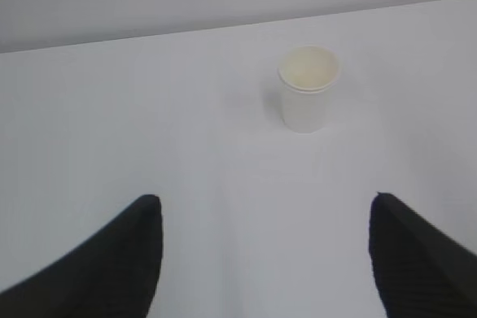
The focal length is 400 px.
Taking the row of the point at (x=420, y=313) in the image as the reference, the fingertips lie above it.
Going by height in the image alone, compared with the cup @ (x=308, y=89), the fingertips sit lower.
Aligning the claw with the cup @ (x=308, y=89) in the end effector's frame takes 5 centimeters to the right and 5 centimeters down.
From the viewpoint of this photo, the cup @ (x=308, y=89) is 42 centimeters away.
